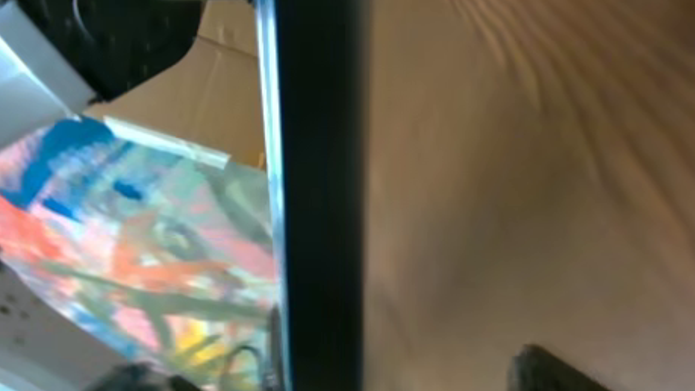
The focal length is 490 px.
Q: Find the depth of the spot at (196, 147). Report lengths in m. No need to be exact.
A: Roughly 0.91 m.
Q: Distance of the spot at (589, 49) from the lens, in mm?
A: Roughly 297 mm.
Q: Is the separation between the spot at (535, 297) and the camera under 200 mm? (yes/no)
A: No.
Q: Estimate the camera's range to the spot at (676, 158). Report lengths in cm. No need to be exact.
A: Roughly 23 cm.
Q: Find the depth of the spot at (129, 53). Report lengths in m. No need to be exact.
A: Roughly 0.20 m.
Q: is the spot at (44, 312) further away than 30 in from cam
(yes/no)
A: No.
